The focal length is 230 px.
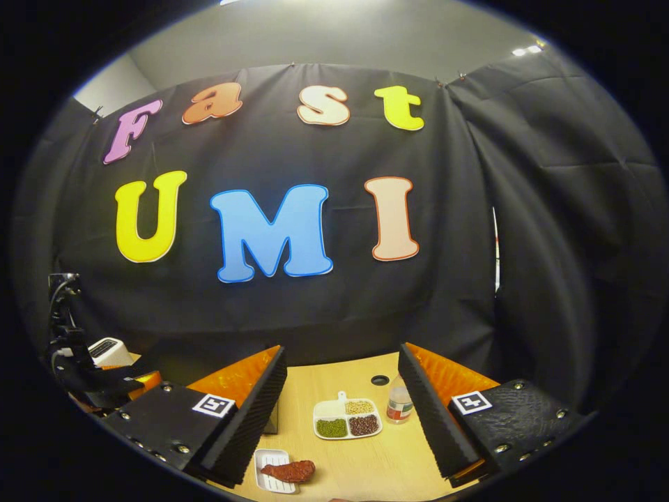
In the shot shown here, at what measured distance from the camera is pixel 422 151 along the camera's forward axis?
668 millimetres

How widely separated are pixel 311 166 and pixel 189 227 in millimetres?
417

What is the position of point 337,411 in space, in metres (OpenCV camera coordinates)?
(0.005, 0.431, 0.395)

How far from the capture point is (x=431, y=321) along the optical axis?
692 mm

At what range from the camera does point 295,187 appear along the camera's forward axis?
1.988ft

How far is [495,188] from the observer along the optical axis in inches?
23.00

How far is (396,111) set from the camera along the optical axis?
2.137ft

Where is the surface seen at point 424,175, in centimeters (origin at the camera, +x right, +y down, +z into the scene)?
(30.2, -29.3, 67.1)

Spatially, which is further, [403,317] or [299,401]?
[403,317]

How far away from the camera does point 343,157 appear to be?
625 mm

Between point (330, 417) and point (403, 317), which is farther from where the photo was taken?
point (403, 317)

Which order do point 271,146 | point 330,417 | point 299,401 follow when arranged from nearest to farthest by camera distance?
point 330,417 < point 299,401 < point 271,146

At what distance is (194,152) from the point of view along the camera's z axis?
0.525m

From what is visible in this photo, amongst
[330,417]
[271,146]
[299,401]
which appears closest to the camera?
[330,417]

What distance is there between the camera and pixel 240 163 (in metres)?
0.570

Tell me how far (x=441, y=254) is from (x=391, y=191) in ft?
0.961

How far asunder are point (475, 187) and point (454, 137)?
24.9cm

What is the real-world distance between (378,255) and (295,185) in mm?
339

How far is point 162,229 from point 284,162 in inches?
17.37

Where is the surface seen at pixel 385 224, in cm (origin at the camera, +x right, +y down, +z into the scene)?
(15.3, -9.3, 65.7)

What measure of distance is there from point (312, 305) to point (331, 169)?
0.464 meters

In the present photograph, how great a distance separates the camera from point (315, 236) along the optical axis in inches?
24.64
